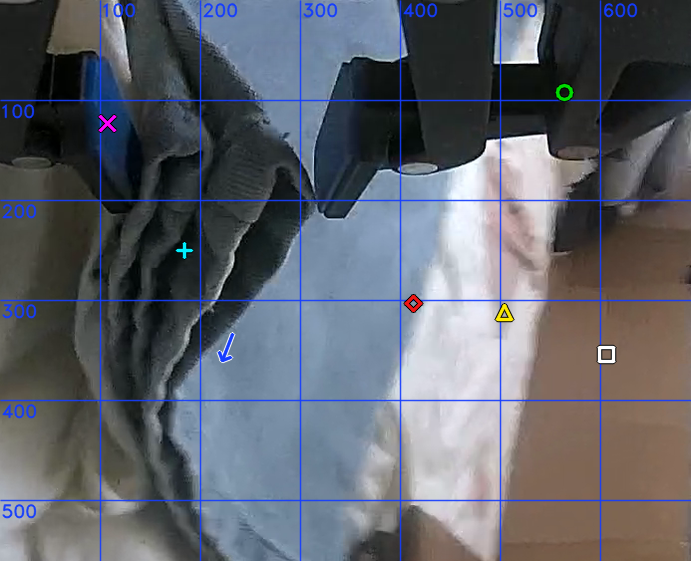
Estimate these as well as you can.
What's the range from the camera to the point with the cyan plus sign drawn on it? I'd estimate 14.2 cm.
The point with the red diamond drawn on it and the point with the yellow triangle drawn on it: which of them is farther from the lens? The point with the yellow triangle drawn on it is the more distant one.
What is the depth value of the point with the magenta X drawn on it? The point with the magenta X drawn on it sits about 10.2 cm away.
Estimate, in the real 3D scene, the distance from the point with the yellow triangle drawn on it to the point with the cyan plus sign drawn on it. I'd say 57.6 cm.
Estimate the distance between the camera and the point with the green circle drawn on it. 8.3 cm or so.
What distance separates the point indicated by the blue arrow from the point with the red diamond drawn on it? 16.6 cm
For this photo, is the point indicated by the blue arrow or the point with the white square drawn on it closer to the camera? The point indicated by the blue arrow is nearer the lens.
